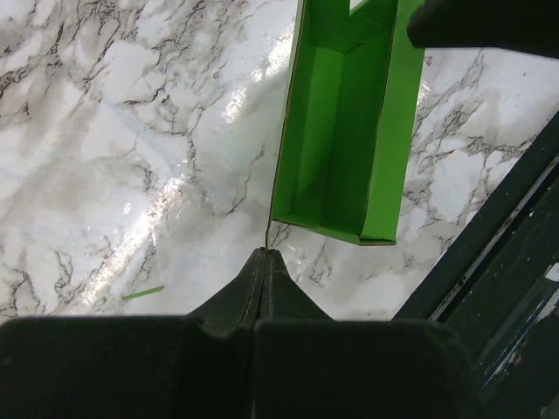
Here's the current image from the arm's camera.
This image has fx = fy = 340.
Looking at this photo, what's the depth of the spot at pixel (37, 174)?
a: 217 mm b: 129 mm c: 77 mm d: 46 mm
a
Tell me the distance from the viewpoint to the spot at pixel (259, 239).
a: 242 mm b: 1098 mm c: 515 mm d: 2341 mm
a
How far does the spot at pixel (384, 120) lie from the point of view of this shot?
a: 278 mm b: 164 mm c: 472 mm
b
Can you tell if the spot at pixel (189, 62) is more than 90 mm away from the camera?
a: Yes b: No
a
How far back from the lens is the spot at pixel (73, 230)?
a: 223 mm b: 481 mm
a
